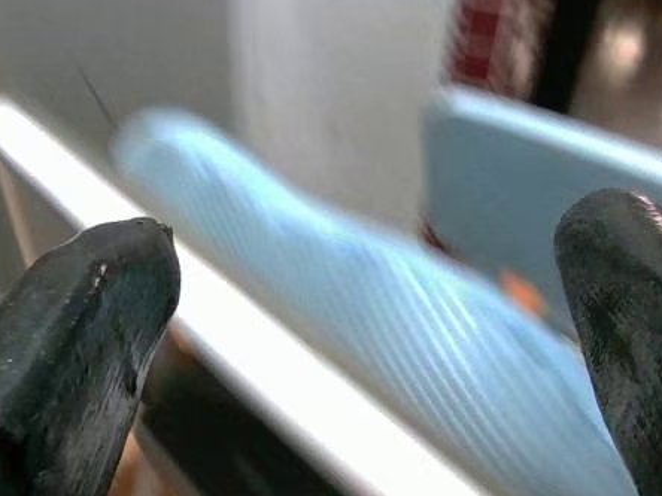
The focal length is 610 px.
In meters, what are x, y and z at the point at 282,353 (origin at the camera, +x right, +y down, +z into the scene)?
(-0.017, 0.036, 0.209)

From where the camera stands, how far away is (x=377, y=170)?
34.16 inches

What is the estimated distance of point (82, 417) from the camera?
7.0cm

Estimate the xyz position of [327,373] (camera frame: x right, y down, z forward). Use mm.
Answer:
(-1, 42, 203)

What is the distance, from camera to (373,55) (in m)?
0.79

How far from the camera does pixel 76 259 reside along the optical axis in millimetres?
77

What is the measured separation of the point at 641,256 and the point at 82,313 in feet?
0.23

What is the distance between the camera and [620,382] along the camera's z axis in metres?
0.08

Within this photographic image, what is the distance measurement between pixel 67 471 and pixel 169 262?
39 mm

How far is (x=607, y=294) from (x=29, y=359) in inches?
2.91

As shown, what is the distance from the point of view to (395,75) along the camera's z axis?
785 mm

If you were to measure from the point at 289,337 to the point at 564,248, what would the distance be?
130 mm

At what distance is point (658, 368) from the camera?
2.89 inches

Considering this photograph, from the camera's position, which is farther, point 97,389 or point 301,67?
point 301,67

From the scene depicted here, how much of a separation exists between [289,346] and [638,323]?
14.7 centimetres

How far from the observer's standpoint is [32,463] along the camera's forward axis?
0.203 ft

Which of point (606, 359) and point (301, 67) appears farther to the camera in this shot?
point (301, 67)

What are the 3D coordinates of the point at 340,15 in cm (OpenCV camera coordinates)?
(1.2, -31.1, 78.3)

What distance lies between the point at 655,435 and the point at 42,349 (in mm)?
72

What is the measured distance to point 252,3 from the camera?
83.6 cm

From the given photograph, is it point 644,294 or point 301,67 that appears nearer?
point 644,294
